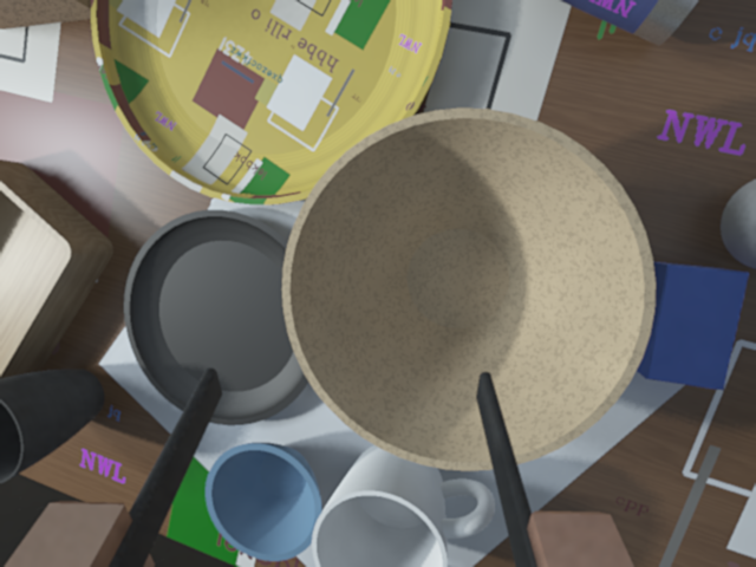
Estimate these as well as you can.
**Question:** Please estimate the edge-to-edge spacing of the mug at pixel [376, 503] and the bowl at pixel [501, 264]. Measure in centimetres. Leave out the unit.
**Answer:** 3.6

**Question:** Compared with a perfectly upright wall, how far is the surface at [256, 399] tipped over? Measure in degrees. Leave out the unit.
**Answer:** 64

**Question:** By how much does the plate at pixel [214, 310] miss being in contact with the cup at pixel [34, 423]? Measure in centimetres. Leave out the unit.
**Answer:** 5.0

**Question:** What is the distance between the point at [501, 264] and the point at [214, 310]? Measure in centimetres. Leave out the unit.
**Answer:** 20.7

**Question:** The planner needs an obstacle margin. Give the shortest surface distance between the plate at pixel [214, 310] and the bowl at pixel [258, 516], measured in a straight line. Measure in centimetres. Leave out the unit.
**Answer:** 1.5

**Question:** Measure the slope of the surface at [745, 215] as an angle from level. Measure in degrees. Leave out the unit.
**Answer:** 86

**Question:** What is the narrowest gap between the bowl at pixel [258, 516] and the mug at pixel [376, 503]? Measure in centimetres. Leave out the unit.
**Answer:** 0.6

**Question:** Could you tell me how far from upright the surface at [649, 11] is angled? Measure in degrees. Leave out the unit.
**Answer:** 27

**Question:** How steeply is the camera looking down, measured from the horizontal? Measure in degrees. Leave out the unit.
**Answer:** 76

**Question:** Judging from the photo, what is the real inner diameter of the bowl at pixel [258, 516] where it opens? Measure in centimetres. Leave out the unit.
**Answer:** 7.5

